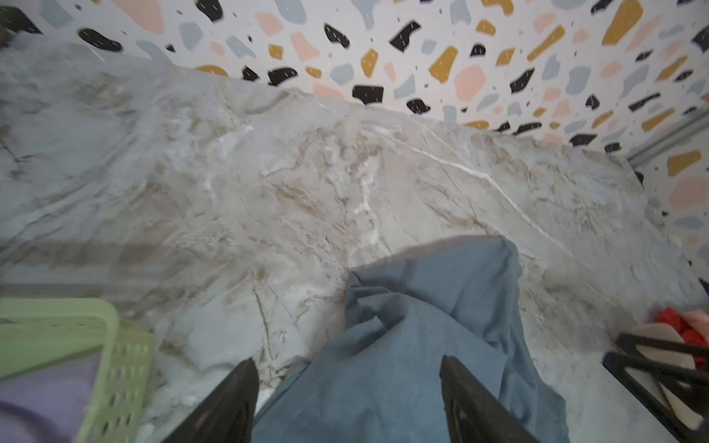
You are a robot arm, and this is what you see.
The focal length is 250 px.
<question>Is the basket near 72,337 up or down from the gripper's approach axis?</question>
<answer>You'd move down.</answer>
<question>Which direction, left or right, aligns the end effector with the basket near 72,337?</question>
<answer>Going by the photo, left.</answer>
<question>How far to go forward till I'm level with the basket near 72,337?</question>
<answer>3.8 in ahead.</answer>
